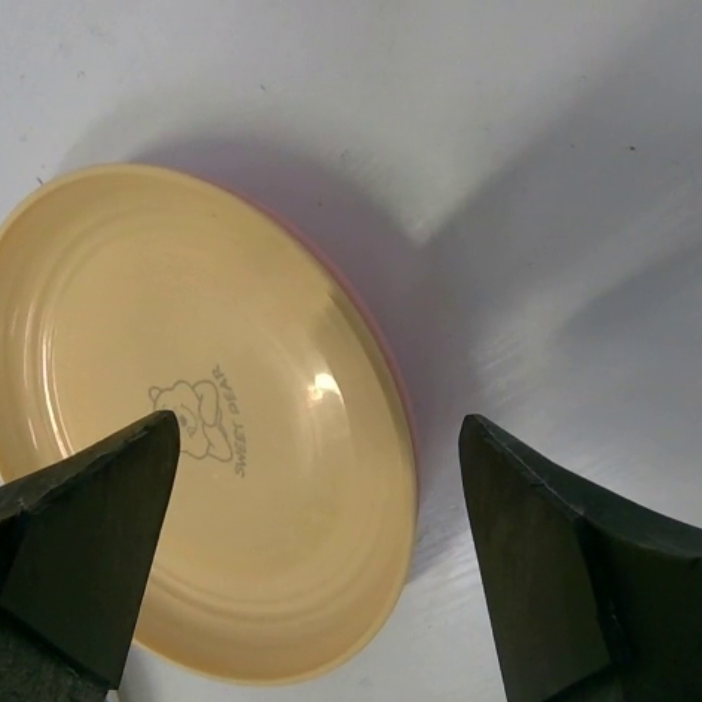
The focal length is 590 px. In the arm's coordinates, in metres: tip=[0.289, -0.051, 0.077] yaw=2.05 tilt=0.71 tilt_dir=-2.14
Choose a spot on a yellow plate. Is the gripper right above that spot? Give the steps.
Yellow plate: at (139, 290)
Going straight down, the gripper lands at: (376, 378)
Offset right in the image ≈ -0.103 m
Offset up in the image ≈ 0.021 m
Image right, in the arm's axes = (cos(yaw), sin(yaw)) = (cos(2.05), sin(2.05)) = (-0.461, 0.887)
Image up, in the arm's axes = (-sin(yaw), cos(yaw)) = (-0.887, -0.461)
Move = offset right × image right + offset up × image up = -0.103 × (-0.461, 0.887) + 0.021 × (-0.887, -0.461) = (0.029, -0.101) m
Goal = tip + move = (0.289, -0.051) + (0.029, -0.101) = (0.318, -0.152) m
Length of the move = √(0.029² + (-0.101)²) = 0.105 m
Lined up (within 0.02 m)? 0.105 ≥ 0.02, so no
